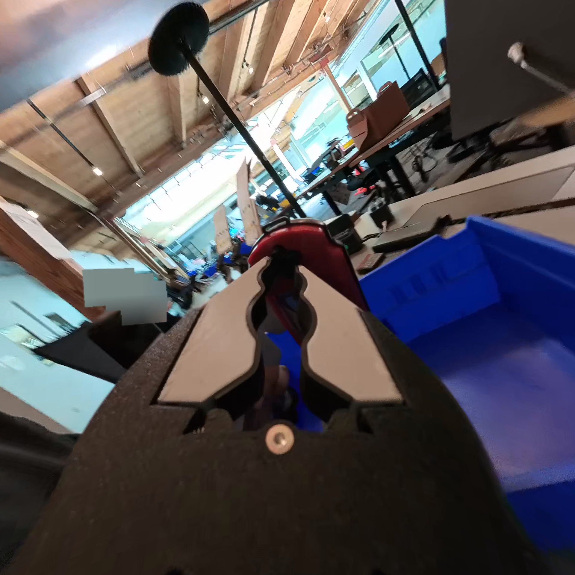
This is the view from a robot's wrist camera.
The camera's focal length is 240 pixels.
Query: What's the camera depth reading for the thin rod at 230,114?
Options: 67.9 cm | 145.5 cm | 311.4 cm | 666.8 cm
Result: 145.5 cm
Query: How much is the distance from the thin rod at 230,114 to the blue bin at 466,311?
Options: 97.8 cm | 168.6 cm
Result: 168.6 cm
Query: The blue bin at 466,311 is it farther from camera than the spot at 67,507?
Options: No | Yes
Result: Yes
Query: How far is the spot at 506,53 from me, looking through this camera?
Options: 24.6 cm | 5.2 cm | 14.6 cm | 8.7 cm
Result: 24.6 cm
